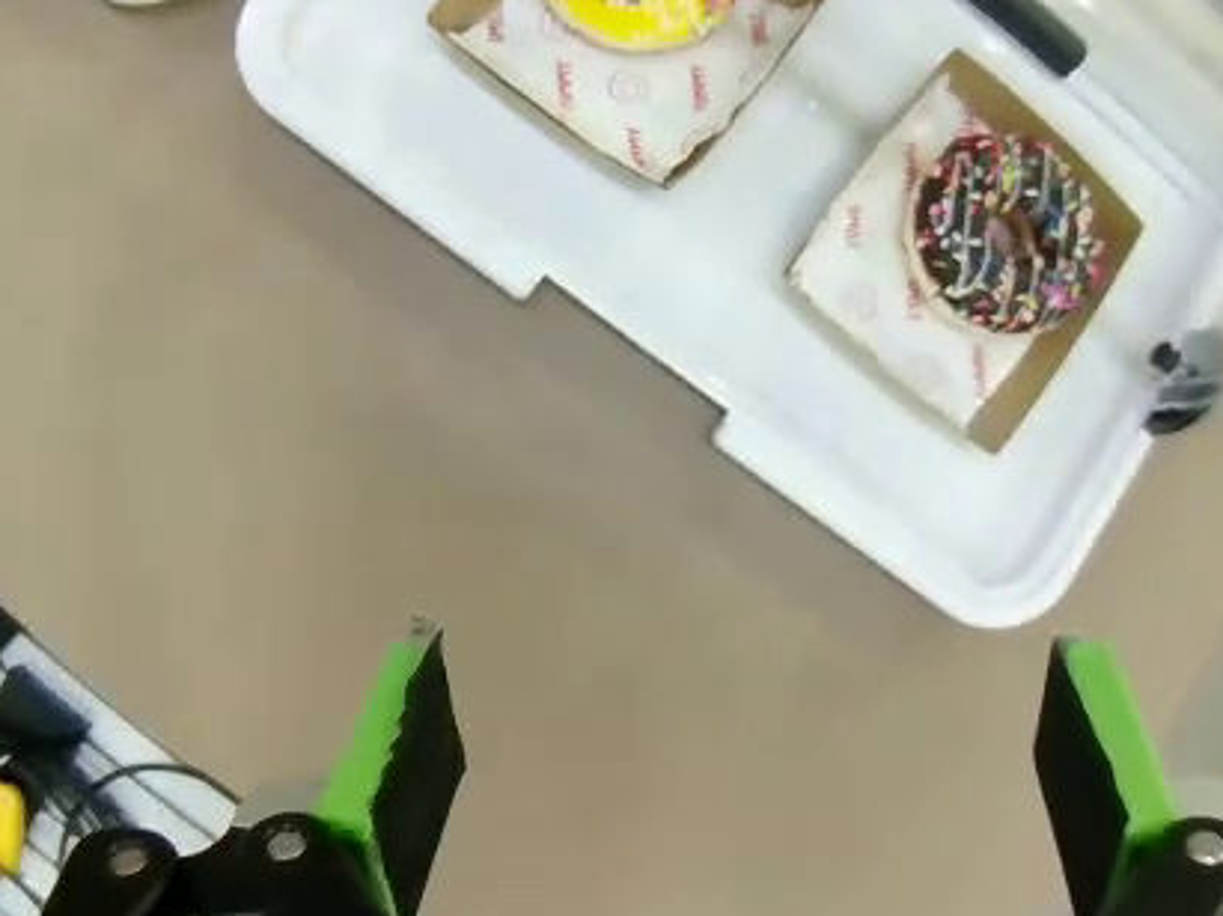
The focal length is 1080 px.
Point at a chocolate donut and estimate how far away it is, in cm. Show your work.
Pixel: (1007, 245)
Edge pixels: (1007, 138), (1007, 331)
Apparent size = 331 - 138 = 193 px
Actual size ~ 8.9 cm
Distance = focal length * actual size / apparent size = 1080 * 8.9 / 193 = 49.8 cm
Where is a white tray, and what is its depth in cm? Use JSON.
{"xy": [989, 533], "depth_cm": 49.6}
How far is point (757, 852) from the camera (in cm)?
47.6
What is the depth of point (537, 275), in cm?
44.7
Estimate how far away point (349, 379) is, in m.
0.453
